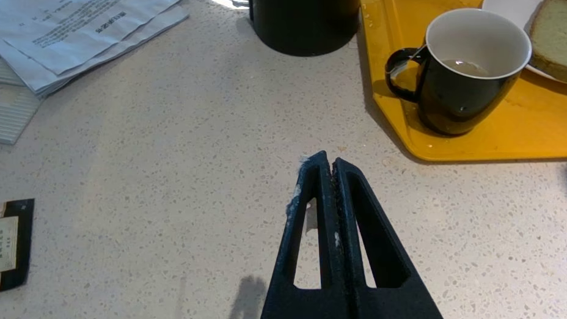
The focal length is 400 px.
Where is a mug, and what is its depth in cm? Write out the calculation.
Location: (473, 54)
Edge pixels: (426, 30), (499, 103)
Span in the image = sqrt((499 - 426)^2 + (103 - 30)^2) = 103 px
Actual span: about 9.2 cm
Distance from the camera = focal length * actual span / span in the image = 400 * 9.2 / 103 = 35.7 cm
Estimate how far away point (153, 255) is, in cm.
35.3
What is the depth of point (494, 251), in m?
0.347
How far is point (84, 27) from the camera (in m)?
0.501
